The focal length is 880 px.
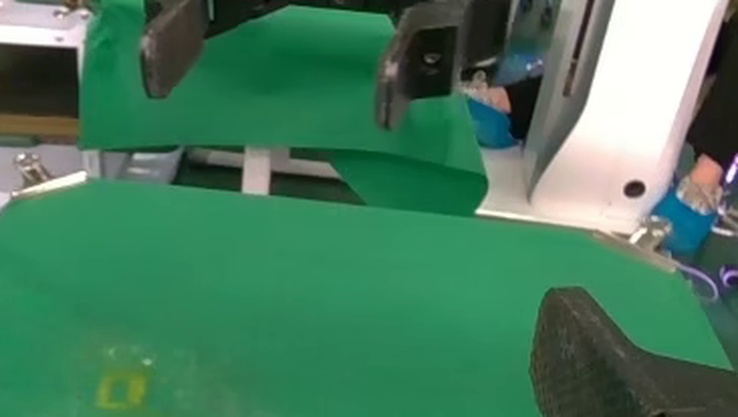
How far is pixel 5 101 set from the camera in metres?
1.66

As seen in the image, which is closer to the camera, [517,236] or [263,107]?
[517,236]

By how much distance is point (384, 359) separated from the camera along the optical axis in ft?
2.15

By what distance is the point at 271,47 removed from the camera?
136.7cm

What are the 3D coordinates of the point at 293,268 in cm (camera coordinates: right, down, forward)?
(-6.5, 5.1, 73.7)

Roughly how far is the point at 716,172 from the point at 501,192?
417 millimetres

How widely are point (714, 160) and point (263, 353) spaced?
1.52 meters

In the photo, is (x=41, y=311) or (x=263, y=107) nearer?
(x=41, y=311)

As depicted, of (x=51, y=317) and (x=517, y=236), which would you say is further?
(x=517, y=236)

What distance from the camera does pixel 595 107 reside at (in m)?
1.90

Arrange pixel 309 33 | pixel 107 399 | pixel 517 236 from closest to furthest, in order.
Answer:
pixel 107 399 < pixel 517 236 < pixel 309 33

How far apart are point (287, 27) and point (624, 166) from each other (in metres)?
0.89

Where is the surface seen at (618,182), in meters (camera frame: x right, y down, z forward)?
(0.503, -0.051, 1.970)

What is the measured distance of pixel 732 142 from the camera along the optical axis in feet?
6.32

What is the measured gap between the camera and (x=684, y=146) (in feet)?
6.69

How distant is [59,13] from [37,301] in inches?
35.13

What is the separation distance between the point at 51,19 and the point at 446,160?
2.175 feet

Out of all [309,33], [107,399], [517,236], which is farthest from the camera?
[309,33]

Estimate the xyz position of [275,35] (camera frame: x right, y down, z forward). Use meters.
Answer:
(-0.147, -0.265, 1.359)

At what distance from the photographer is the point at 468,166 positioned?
136.0cm

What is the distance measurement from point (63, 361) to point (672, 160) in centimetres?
158.9

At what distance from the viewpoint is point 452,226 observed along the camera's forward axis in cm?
85.0

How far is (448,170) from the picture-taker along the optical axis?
1398 millimetres
